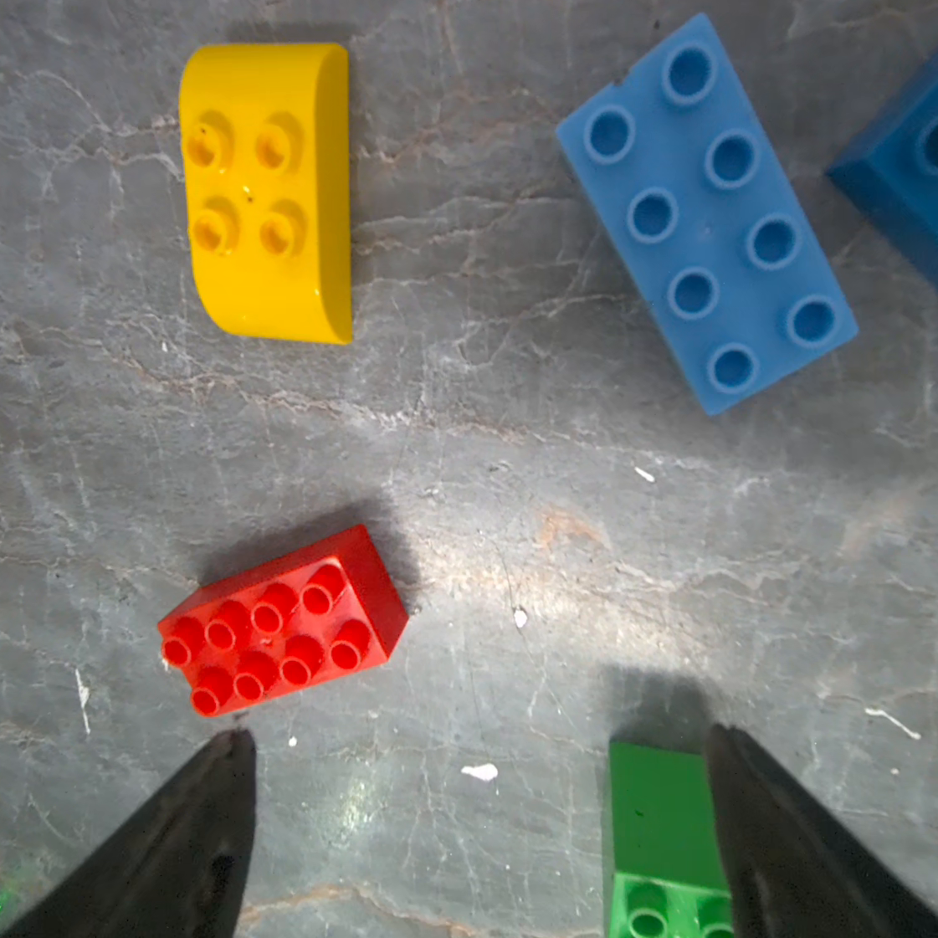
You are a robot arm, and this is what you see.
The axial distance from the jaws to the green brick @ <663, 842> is 0.8 in.
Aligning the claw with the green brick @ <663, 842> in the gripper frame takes 1.7 in right and 2.2 in down.
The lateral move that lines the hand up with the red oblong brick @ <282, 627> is 2.1 in left.
